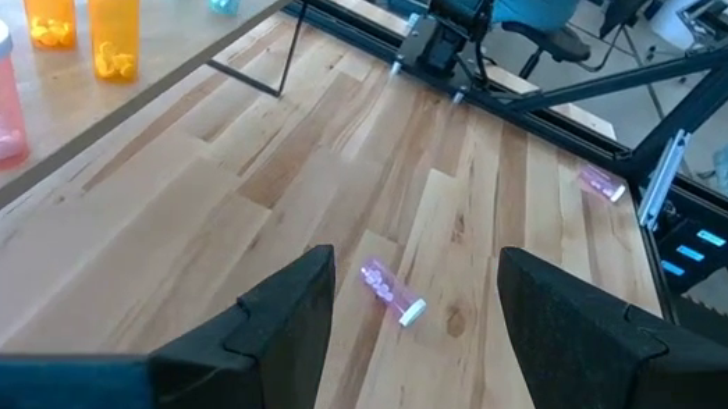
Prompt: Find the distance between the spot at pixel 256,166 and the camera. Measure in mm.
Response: Roughly 464 mm.

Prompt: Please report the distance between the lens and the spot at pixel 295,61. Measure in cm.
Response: Roughly 62.1 cm.

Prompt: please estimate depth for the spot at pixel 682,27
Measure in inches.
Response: Roughly 168.3 in.

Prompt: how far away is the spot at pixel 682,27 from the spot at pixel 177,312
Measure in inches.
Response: Roughly 215.8 in.

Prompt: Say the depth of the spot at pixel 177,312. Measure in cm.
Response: Roughly 33.9 cm.

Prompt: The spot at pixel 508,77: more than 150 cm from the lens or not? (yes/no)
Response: No.

